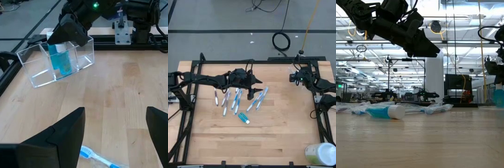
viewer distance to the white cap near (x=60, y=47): 37 cm
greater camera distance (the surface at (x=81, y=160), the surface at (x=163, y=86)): the surface at (x=163, y=86)
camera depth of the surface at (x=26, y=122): 32 cm
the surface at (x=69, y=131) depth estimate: 7 cm
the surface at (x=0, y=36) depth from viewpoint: 267 cm
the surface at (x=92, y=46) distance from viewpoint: 41 cm
